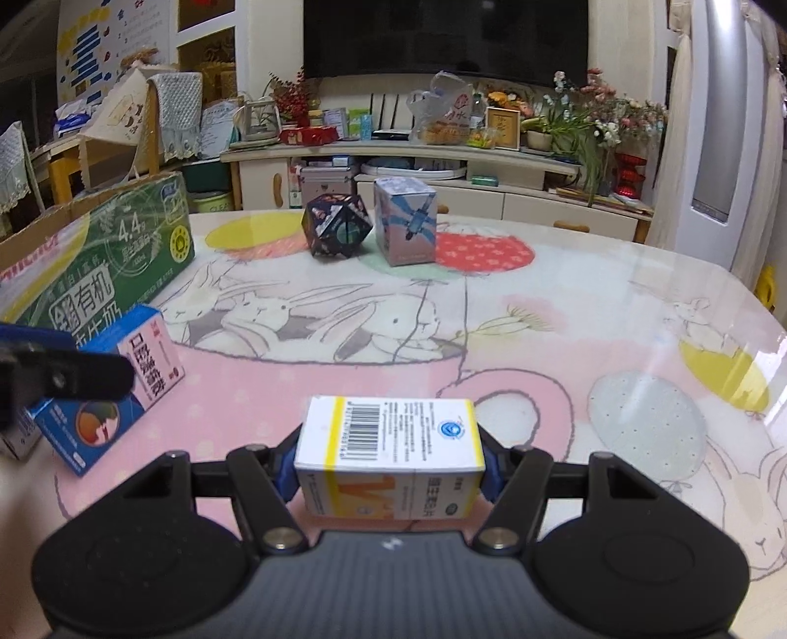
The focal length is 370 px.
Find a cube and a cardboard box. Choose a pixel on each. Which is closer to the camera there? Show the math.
Cube: pixel (337, 222), depth: about 29.7 cm
Cardboard box: pixel (370, 458), depth: about 9.4 cm
Comparison: 9.4 < 29.7
Closer: cardboard box
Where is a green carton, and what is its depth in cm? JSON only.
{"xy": [105, 251], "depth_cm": 20.3}
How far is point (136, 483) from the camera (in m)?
0.067
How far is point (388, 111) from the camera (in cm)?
124.5
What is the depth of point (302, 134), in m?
1.101
